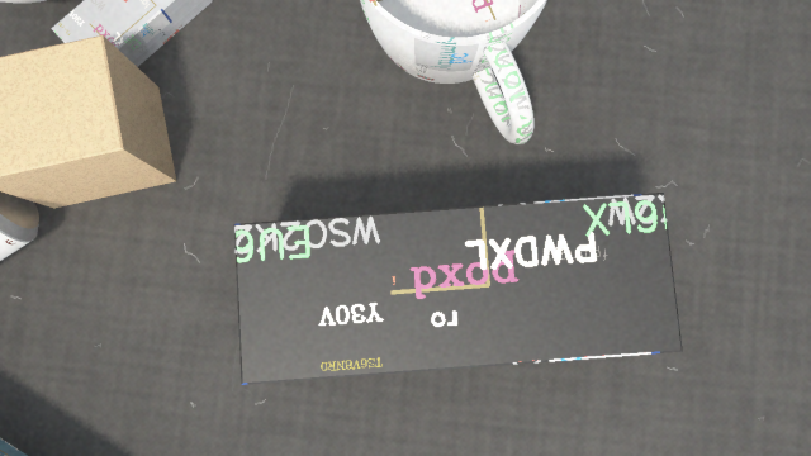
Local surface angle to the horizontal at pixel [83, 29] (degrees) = 0
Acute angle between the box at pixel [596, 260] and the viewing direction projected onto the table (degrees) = 86
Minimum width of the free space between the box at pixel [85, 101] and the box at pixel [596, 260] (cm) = 6
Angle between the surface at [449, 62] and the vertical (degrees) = 4
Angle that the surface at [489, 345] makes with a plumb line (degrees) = 90
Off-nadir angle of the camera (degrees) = 7
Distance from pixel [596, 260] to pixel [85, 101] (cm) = 21
